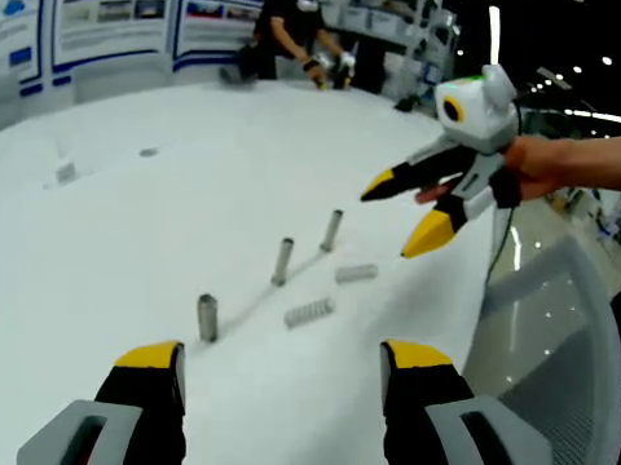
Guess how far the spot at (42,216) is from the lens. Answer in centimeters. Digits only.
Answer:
24.9
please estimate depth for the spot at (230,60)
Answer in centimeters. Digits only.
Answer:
216.4
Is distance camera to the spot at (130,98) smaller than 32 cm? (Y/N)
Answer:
N
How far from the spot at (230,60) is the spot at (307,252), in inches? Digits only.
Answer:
101.5
